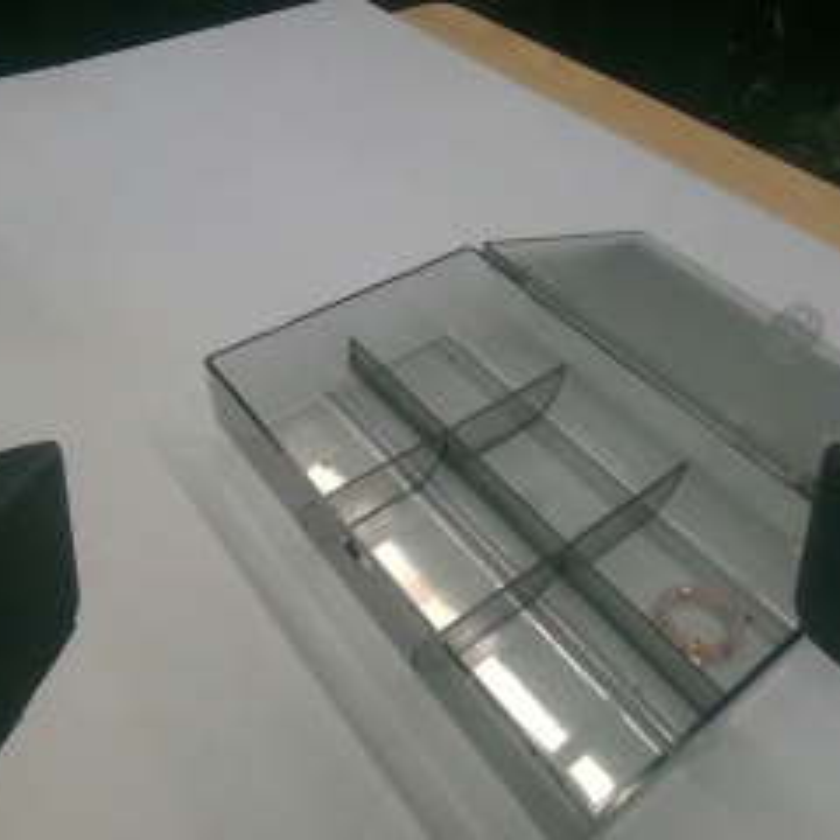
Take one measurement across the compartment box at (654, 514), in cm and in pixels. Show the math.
Actual span ~ 18.3 cm
Endpoints: (423, 266), (781, 650)
Apparent span = sqrt((781 - 423)**2 + (650 - 266)**2) = 525 px
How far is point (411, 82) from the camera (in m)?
0.522
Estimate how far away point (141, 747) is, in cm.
21.8
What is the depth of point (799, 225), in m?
0.443
